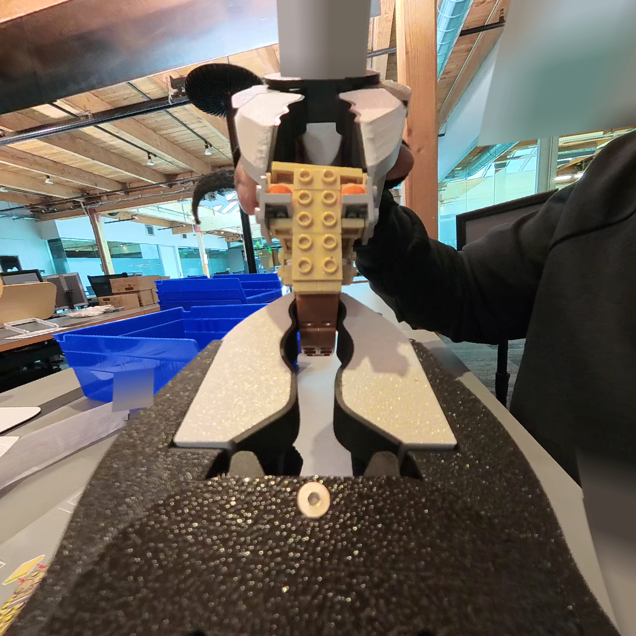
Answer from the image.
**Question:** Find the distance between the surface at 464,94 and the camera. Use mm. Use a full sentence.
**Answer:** Looking through the camera, the surface at 464,94 is about 3806 mm away.

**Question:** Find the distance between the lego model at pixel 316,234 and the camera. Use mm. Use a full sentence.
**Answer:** Looking through the camera, the lego model at pixel 316,234 is about 88 mm away.

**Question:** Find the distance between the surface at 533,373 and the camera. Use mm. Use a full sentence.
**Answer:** Looking through the camera, the surface at 533,373 is about 278 mm away.

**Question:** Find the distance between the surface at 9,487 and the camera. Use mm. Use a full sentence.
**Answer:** Looking through the camera, the surface at 9,487 is about 231 mm away.

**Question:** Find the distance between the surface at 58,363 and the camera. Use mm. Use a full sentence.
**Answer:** Looking through the camera, the surface at 58,363 is about 2929 mm away.

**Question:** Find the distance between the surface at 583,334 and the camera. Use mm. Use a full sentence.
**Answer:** Looking through the camera, the surface at 583,334 is about 225 mm away.

